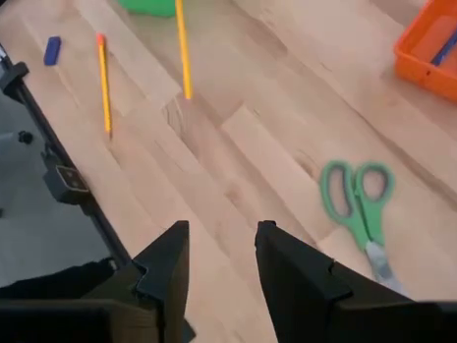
Could you estimate how far the orange bin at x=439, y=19 is from the fingertips of the gripper, in cm? Leave out the unit.
=> 42.9
how far is the green-handled scissors in front of gripper along the direction its pointing
Answer in cm. Leave out the unit.
=> 21.2
Sideways distance, fingertips to the green-handled scissors, in cm? Leave out the unit. Use signs: + is right.
=> 16.8
